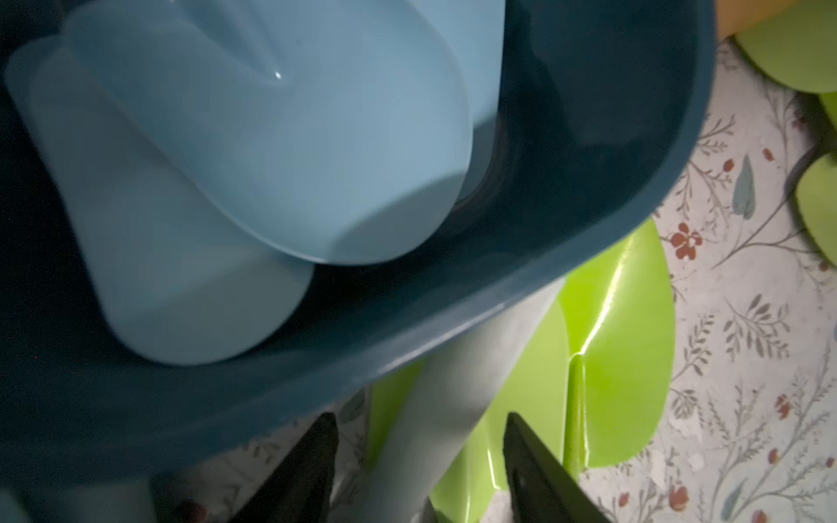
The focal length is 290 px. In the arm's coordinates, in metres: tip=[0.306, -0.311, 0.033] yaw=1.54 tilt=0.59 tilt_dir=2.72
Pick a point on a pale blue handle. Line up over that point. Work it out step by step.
Pale blue handle: pixel (446, 380)
Spot straight below the gripper: (418, 427)
Offset right in the picture ~ 0.005 m
Offset up in the picture ~ 0.017 m
Picture right, in the arm's axes = (cos(yaw), sin(yaw)) = (cos(1.54), sin(1.54)) = (0.031, 1.000)
Picture up, in the arm's axes = (-sin(yaw), cos(yaw)) = (-1.000, 0.031)
Move = offset right * picture right + offset up * picture up = 0.005 * (0.031, 1.000) + 0.017 * (-1.000, 0.031) = (-0.017, 0.006) m
Goal = tip + move = (0.306, -0.311) + (-0.017, 0.006) = (0.289, -0.305) m
Length of the move = sqrt((-0.017)**2 + 0.006**2) = 0.018 m
Already lined up (within 0.02 m)? 0.018 < 0.02, so yes
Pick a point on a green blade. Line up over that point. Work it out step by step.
Green blade: pixel (620, 339)
Spot straight below the gripper: (418, 427)
Offset right in the picture ~ 0.089 m
Offset up in the picture ~ 0.021 m
Picture right, in the arm's axes = (cos(yaw), sin(yaw)) = (cos(1.54), sin(1.54)) = (0.031, 1.000)
Picture up, in the arm's axes = (-sin(yaw), cos(yaw)) = (-1.000, 0.031)
Move = offset right * picture right + offset up * picture up = 0.089 * (0.031, 1.000) + 0.021 * (-1.000, 0.031) = (-0.018, 0.090) m
Goal = tip + move = (0.306, -0.311) + (-0.018, 0.090) = (0.288, -0.221) m
Length of the move = sqrt((-0.018)**2 + 0.090**2) = 0.092 m
Already lined up (within 0.02 m)? 0.092 >= 0.02, so no
